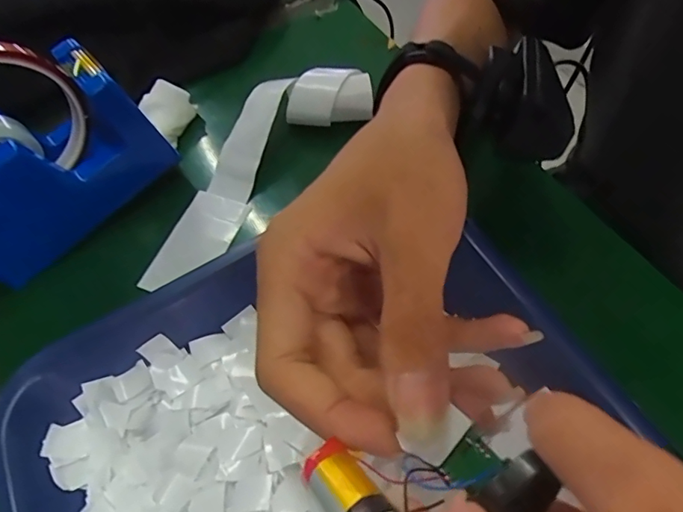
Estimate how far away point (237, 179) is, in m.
0.303
